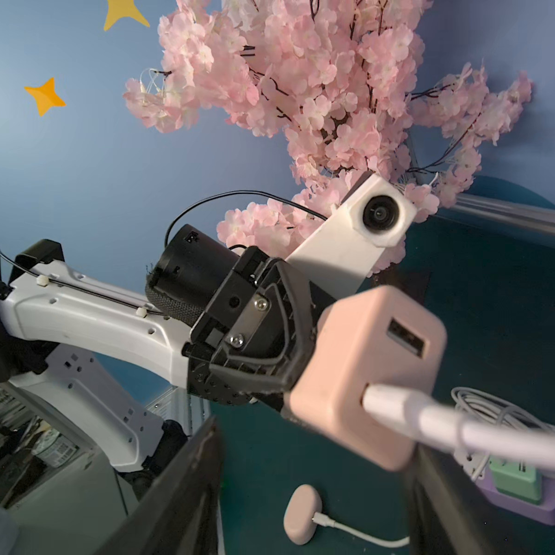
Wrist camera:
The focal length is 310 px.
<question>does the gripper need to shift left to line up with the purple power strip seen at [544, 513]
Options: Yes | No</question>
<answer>No</answer>
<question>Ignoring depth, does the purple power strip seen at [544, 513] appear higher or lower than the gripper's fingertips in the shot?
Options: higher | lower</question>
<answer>lower</answer>
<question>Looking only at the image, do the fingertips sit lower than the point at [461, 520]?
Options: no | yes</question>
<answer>no</answer>
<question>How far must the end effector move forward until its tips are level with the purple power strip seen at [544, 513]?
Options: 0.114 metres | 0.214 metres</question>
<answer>0.114 metres</answer>
